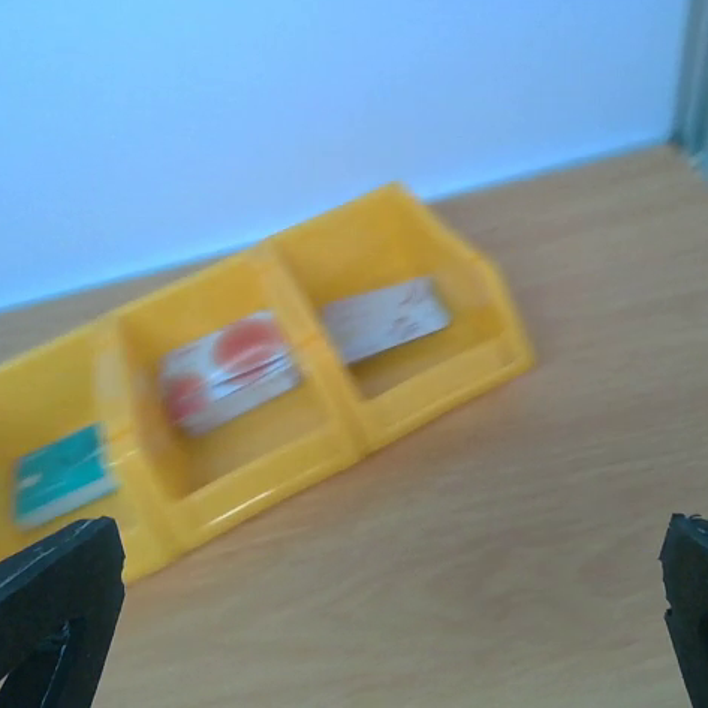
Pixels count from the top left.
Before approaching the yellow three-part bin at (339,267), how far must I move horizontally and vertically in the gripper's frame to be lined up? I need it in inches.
1.6 to the left, 2.9 down
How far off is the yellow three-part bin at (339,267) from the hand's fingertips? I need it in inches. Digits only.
15.0
